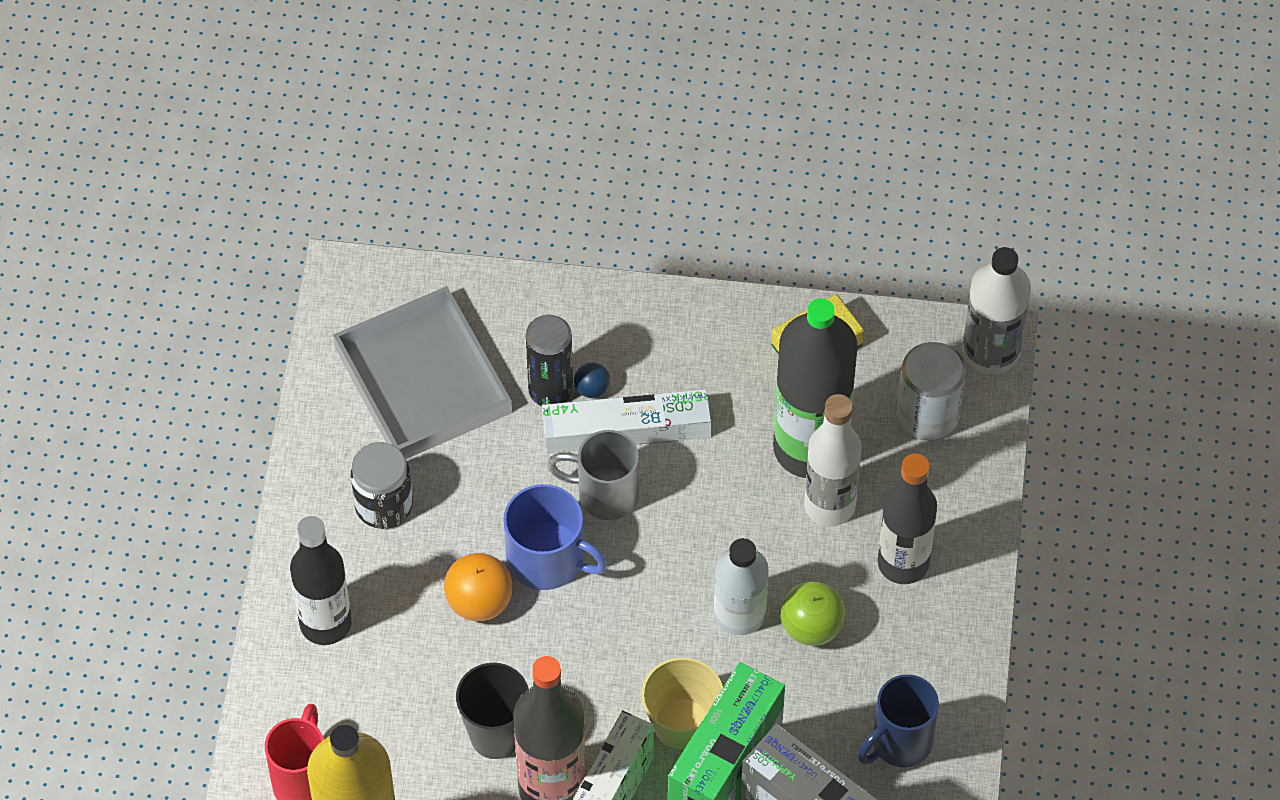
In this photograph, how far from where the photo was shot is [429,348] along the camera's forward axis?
15.527 feet

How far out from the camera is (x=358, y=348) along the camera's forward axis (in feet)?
15.527

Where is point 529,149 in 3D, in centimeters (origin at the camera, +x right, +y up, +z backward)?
(-16.5, 37.3, -594.1)

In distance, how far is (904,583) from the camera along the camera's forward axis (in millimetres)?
4580

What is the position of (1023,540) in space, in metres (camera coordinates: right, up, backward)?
(0.540, -0.198, -5.619)

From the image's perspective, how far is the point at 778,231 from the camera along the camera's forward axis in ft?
19.261

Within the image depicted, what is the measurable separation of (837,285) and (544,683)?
174.1 cm

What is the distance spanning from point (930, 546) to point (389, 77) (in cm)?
175.8

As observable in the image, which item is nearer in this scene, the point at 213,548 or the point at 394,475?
the point at 394,475

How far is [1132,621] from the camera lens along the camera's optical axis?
5556 millimetres

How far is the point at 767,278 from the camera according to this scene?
583.1 cm

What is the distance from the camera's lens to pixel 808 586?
451.1 centimetres

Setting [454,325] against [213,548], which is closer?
[454,325]

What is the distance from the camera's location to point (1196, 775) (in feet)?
17.852

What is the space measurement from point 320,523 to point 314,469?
302 millimetres

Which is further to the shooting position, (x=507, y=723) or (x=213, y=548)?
(x=213, y=548)

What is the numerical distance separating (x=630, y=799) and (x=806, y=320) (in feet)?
1.866
